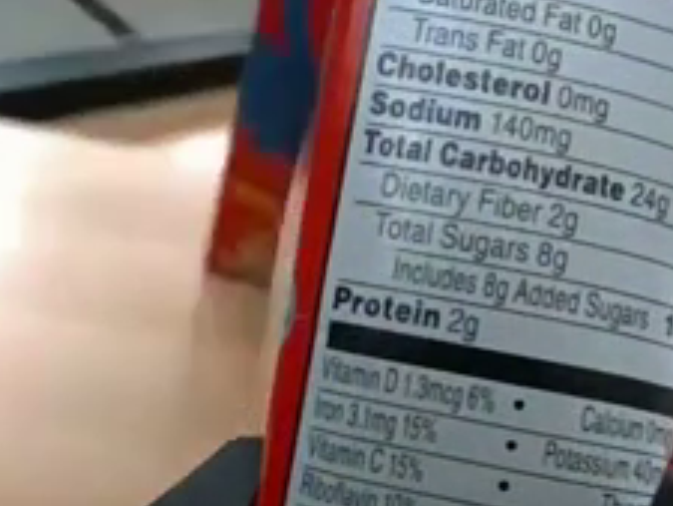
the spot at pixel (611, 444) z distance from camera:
9 centimeters
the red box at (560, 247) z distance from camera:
9 centimeters
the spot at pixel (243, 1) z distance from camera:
275 centimeters
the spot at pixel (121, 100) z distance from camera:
39 centimeters
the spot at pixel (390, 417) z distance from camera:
9 centimeters
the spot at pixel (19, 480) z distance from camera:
19 centimeters
